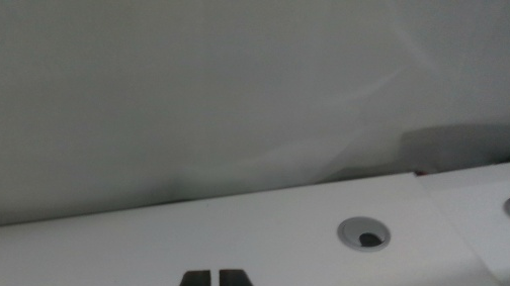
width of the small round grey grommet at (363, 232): 5.6 centimetres.
